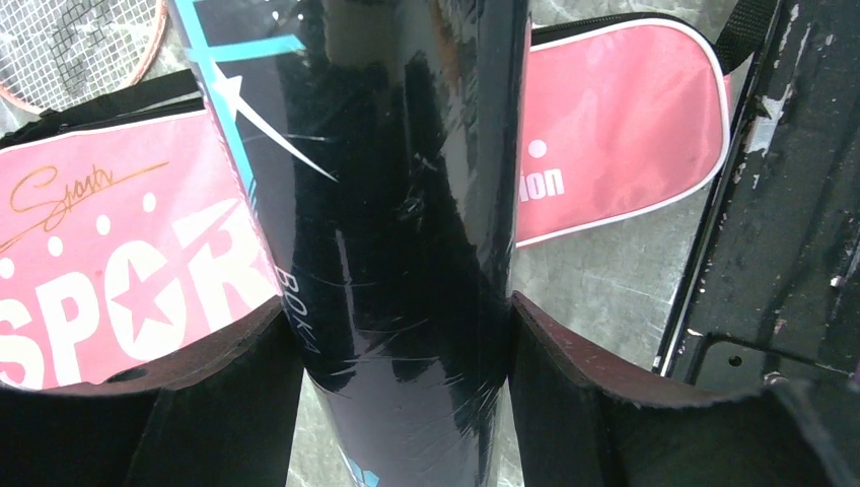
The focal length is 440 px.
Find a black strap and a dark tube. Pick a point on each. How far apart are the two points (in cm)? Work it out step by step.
Black strap: at (741, 38), depth ≈ 21.2 cm
Dark tube: at (362, 90), depth ≈ 6.4 cm
Difference in the image plane ≈ 18.1 cm
Depth difference = 21.2 - 6.4 = 14.8 cm
Straight-line distance = √(difference in the image plane² + depth difference²) = √(18.1² + 14.8²) = 23.4 cm
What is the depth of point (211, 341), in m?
0.096
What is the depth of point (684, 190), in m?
0.233
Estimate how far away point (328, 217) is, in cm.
7.6
